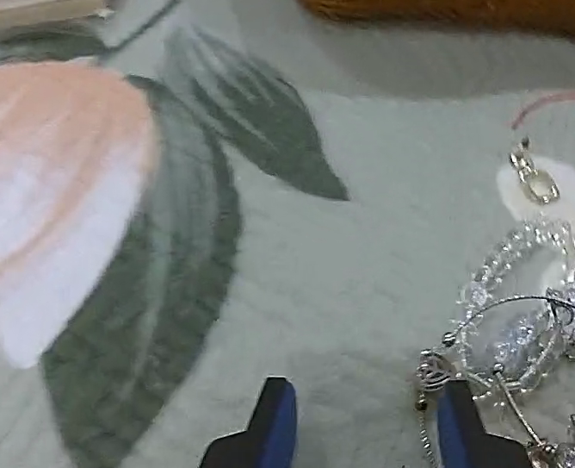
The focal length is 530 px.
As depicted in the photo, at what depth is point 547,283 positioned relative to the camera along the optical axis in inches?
6.23

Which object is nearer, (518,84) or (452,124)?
(452,124)

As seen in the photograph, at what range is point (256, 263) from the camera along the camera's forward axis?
0.161 m

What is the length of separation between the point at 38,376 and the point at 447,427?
0.348 feet

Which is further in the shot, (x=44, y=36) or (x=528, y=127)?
(x=44, y=36)

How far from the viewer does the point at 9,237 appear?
6.41 inches

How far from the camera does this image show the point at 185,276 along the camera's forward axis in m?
0.157

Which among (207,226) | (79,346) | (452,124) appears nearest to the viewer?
(79,346)

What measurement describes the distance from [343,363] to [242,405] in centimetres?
2.9

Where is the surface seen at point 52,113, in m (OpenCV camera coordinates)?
(-0.101, -0.051, 0.207)

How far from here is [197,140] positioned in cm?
19.7

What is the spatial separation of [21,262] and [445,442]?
135 mm

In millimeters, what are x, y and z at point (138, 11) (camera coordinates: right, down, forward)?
(-87, -123, 272)

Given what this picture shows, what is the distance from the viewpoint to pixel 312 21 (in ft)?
0.880

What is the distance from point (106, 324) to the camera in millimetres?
144

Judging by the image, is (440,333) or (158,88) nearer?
(440,333)

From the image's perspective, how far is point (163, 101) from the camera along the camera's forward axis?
0.700 feet

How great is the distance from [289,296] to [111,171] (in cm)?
8.2

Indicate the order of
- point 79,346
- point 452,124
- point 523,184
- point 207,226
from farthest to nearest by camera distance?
point 452,124 > point 523,184 > point 207,226 > point 79,346

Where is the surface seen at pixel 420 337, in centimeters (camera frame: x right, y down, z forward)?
(3.7, 2.9, 14.5)

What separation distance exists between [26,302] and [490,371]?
0.137m

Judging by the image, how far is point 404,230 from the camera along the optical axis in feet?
0.565

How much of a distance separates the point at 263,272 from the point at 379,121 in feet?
0.292
